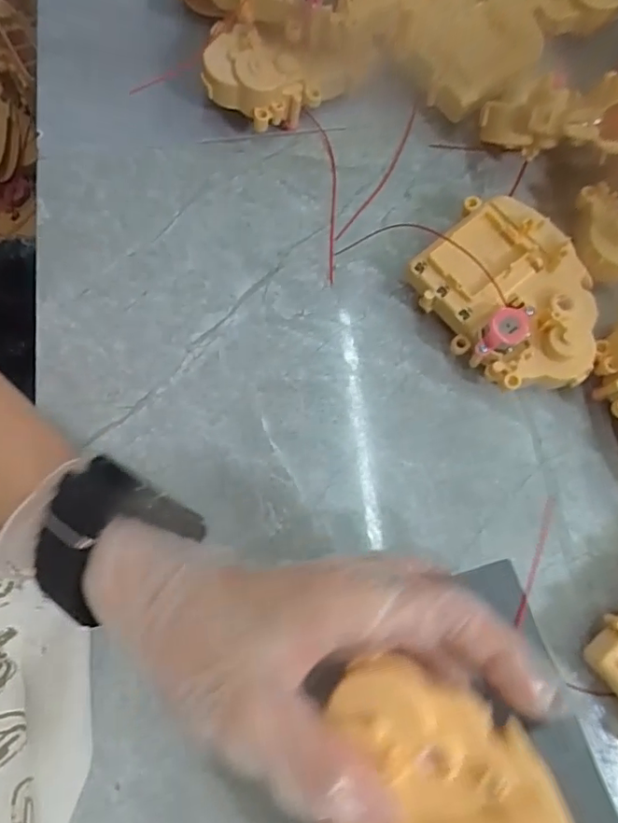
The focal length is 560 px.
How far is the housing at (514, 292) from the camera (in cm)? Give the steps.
Opposite edges: (505, 195), (505, 389)
Real size ≈ 10.0 cm
Size in pixels = 389 − 195 = 194 px
Depth = focal length × real size ÷ size in pixels = 560 × 10.0 ÷ 194 = 28.9 cm
